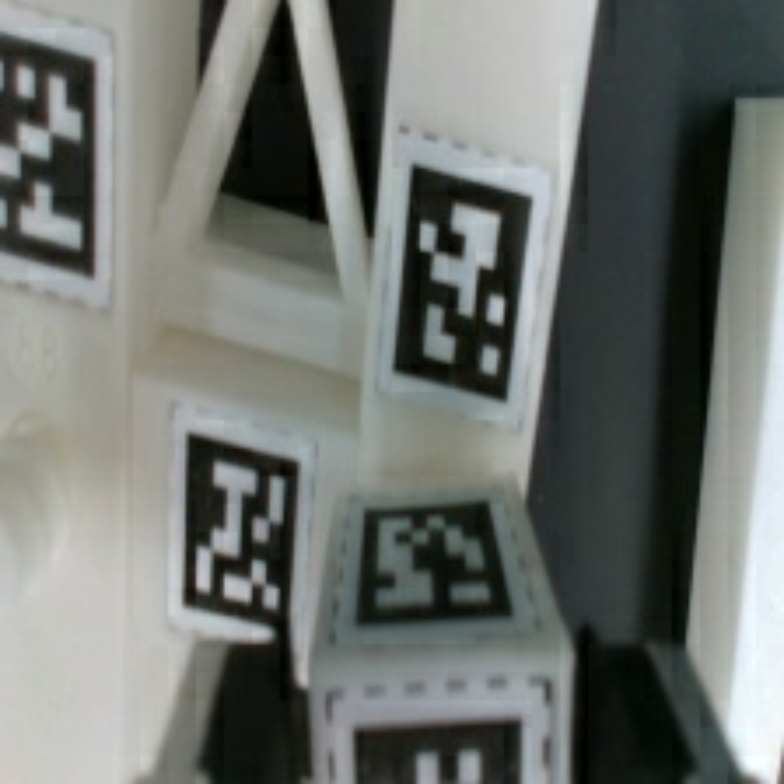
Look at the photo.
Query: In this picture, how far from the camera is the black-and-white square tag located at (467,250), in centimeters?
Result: The depth of the black-and-white square tag located at (467,250) is 8.9 cm.
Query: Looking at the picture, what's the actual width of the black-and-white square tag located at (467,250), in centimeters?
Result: The real-world width of the black-and-white square tag located at (467,250) is close to 2.4 cm.
